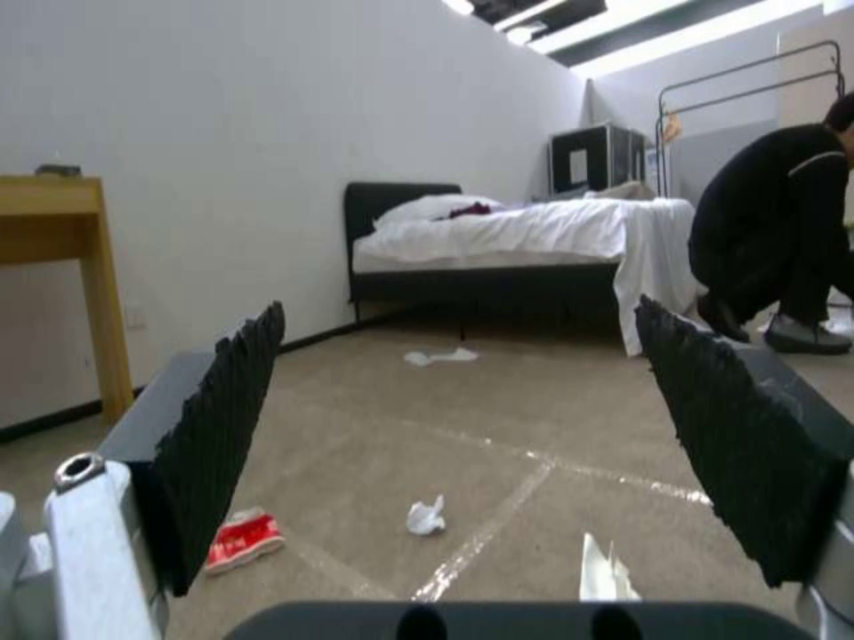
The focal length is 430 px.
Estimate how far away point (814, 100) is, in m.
4.51
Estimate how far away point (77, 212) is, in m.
1.65
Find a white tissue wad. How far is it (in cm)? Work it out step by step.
Position in the image: (425, 521)
Opposite edges: (408, 517), (440, 515)
Span in the image = sqrt((440 - 408)^2 + (517 - 515)^2) = 32 px
Physical span: about 7.6 cm
Depth = focal length * physical span / span in the image = 430 * 7.6 / 32 = 102.1 cm
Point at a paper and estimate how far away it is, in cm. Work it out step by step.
Position in the image: (416, 358)
Opposite edges: (406, 360), (477, 354)
Span in the image = sqrt((477 - 406)^2 + (360 - 354)^2) = 71 px
Physical span: about 38.3 cm
Depth = focal length * physical span / span in the image = 430 * 38.3 / 71 = 232.0 cm
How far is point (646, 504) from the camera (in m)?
0.98
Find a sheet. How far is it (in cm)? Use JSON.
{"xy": [641, 236], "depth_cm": 191.1}
